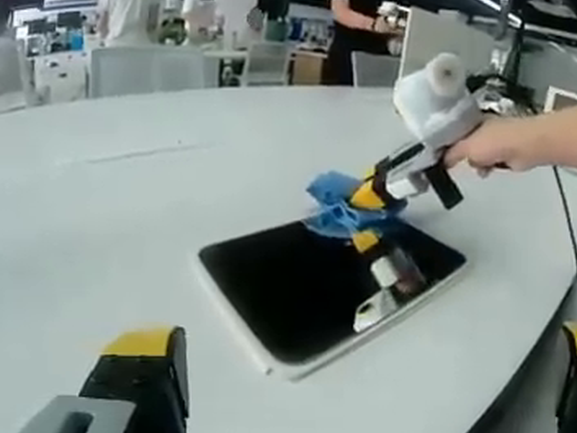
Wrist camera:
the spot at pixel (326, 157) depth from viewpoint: 62 centimetres
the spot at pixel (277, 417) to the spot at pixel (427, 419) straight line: 10 centimetres
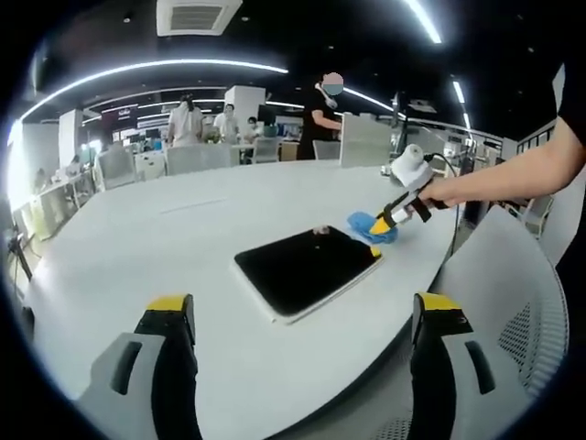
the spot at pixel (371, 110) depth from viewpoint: 474 centimetres
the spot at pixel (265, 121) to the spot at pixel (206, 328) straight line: 434 centimetres
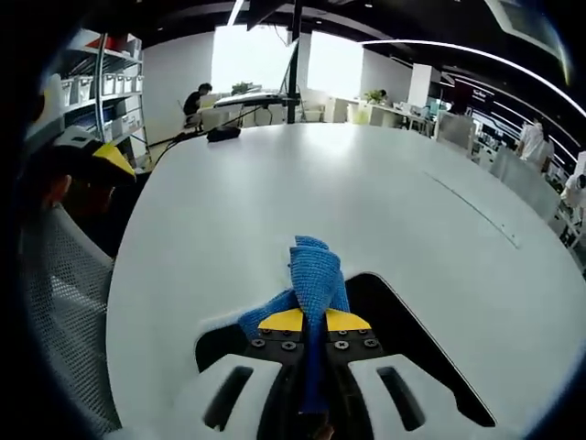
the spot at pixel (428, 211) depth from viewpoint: 25 centimetres
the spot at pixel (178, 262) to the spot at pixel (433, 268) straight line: 26 centimetres
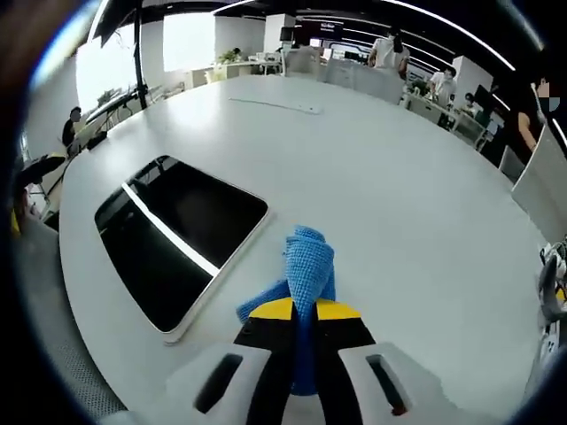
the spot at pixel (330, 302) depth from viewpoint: 9 centimetres
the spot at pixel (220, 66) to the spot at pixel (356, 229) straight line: 417 centimetres
